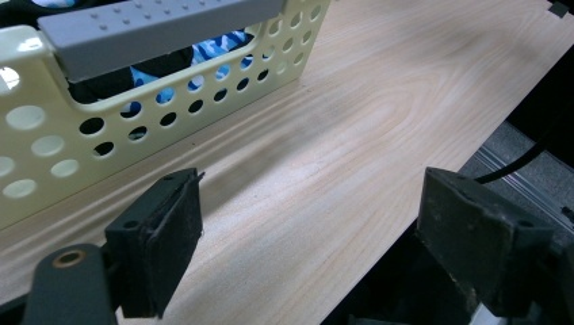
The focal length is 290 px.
spatial distance the point at [282, 244] to the grey handle near [159, 26] (m):
0.10
foreground pick, the grey handle near [159, 26] vs the point at [340, 191]:
grey handle near [159, 26]
the point at [73, 236] range from camera (m):
0.12
the point at [253, 264] to the point at [126, 99] straight line (m):
0.08
closer one (the point at [133, 299], the point at [282, 244]):
point at [133, 299]
more distant of the point at [126, 99] / the point at [253, 264]:
point at [253, 264]
the point at [180, 244] depth from viewpoint (m):
0.08
